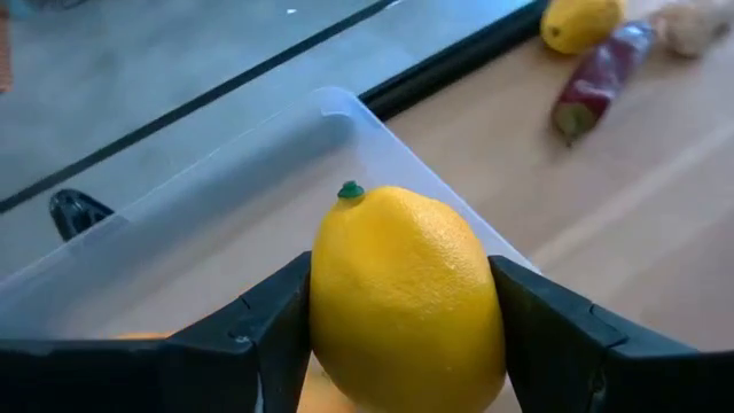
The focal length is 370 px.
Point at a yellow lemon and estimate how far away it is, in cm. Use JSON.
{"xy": [404, 301], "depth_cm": 8.0}
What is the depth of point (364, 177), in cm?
27.2
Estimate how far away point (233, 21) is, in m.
1.92
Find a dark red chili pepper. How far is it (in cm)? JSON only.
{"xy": [596, 79], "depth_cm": 24.9}
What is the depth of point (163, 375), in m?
0.04
